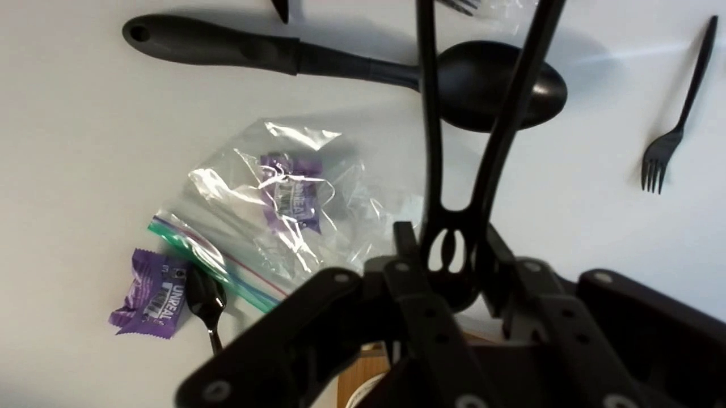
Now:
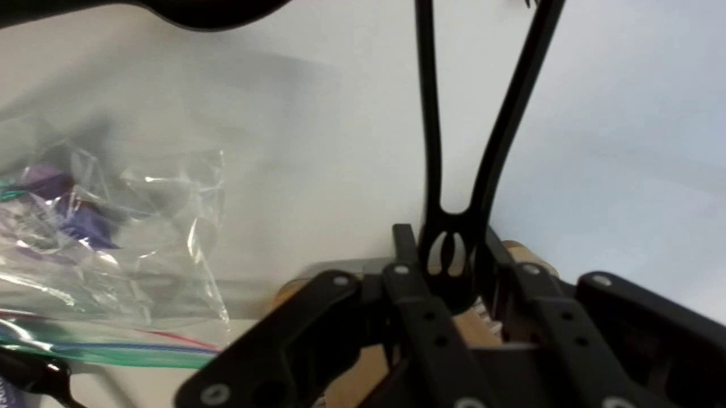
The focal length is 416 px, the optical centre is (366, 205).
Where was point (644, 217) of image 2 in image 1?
hidden
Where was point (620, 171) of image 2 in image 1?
hidden
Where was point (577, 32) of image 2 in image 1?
[664, 217]
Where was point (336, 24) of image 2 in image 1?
[520, 150]
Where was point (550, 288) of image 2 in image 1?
on the gripper
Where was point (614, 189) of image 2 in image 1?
hidden
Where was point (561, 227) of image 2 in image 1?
hidden
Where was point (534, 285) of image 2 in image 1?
on the gripper
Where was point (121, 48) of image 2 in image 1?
[389, 111]
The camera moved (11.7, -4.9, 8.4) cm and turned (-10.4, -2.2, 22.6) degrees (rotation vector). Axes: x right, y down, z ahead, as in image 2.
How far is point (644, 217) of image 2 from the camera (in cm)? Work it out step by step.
Match in image 1: hidden, so can't triangulate
Depth ≈ 33.1 cm
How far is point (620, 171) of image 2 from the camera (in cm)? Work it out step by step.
Match in image 1: hidden, so can't triangulate
Depth ≈ 31.0 cm
